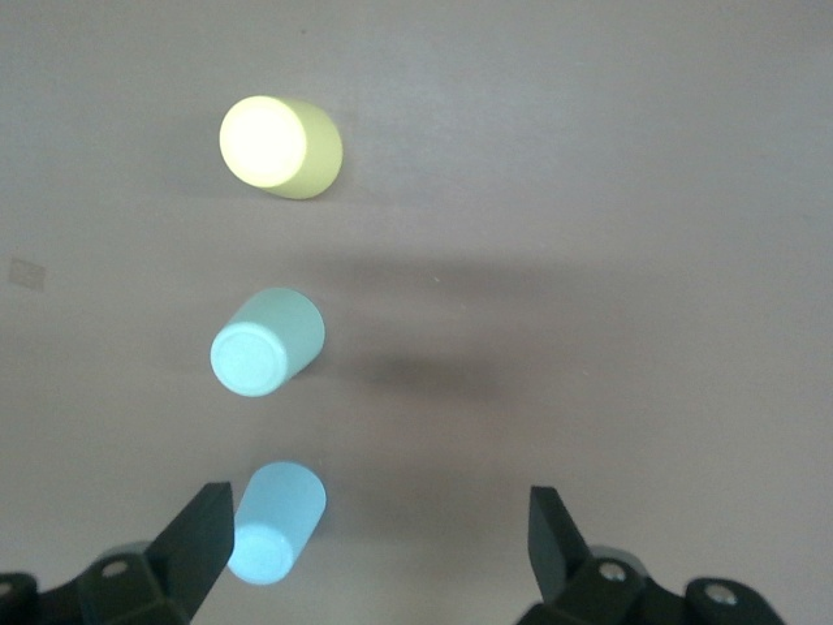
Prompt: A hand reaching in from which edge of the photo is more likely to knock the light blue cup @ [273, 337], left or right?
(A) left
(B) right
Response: A

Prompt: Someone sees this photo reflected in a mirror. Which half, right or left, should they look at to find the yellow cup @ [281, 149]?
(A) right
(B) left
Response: A

